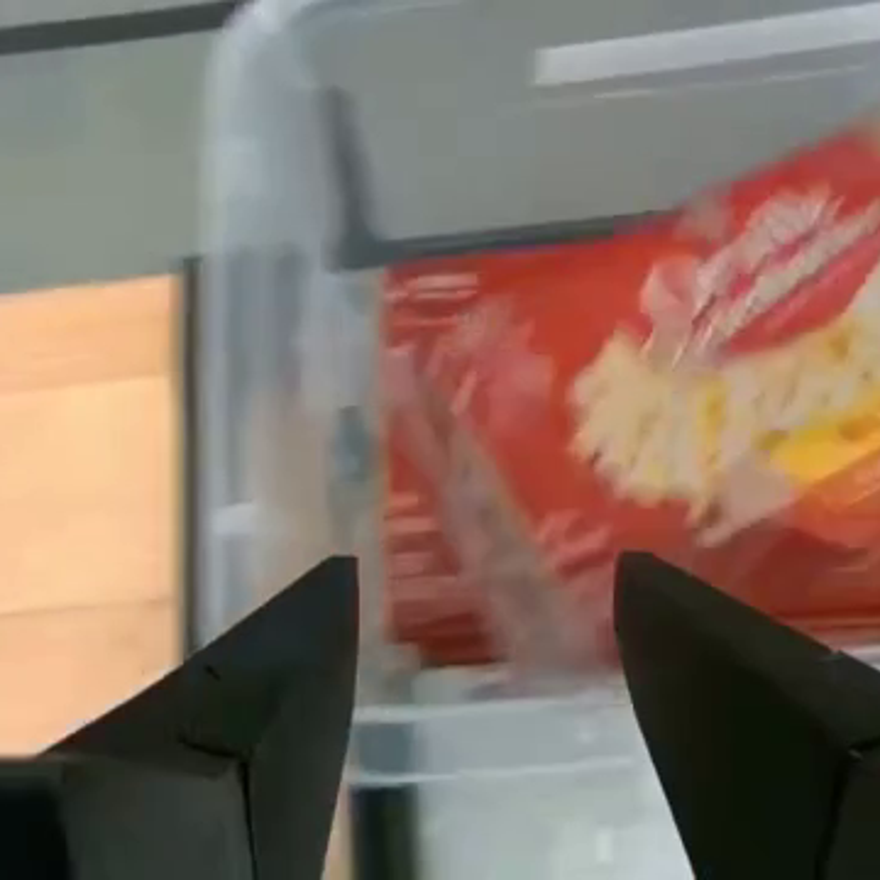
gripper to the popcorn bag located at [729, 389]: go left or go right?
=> right
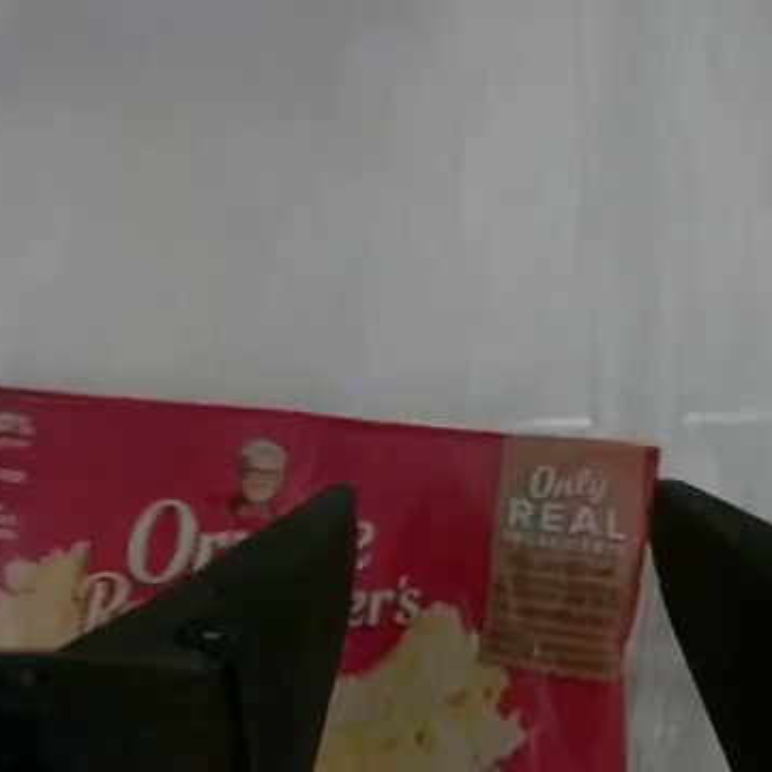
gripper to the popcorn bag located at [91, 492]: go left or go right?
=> left
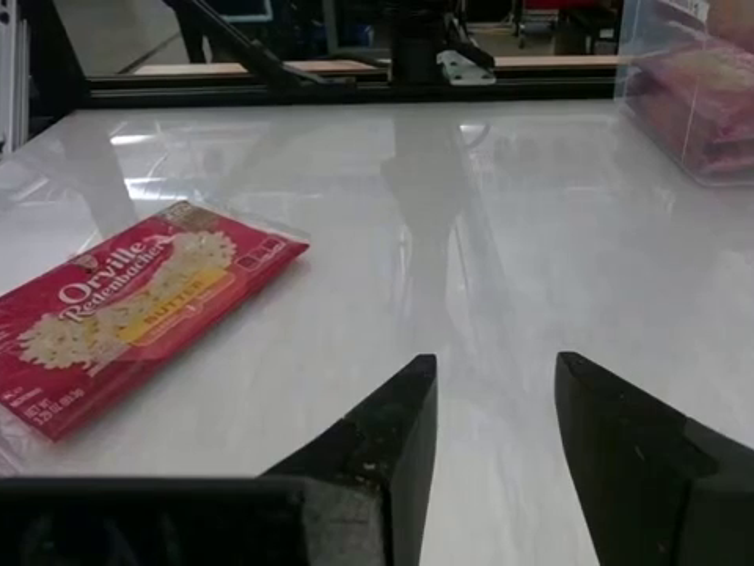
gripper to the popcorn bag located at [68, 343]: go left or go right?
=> left
